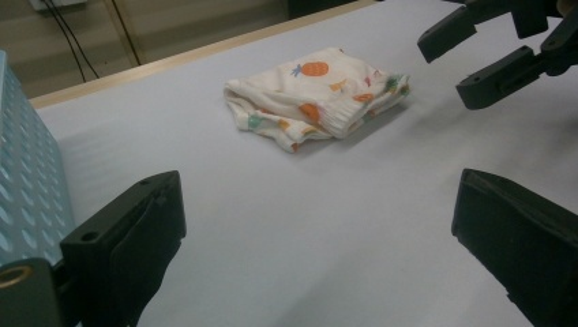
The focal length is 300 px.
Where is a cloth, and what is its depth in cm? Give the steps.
Pixel: (310, 100)
Edge pixels: (237, 125), (395, 73)
Span in pixels = √((395 − 237)² + (125 − 73)²) = 166 px
Actual span ≈ 14.9 cm
Depth = focal length × actual span / span in pixels = 300 × 14.9 / 166 = 26.9 cm
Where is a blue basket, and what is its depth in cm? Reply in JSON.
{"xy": [37, 221], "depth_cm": 13.7}
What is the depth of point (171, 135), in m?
0.272
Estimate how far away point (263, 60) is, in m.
0.384
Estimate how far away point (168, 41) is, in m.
1.396
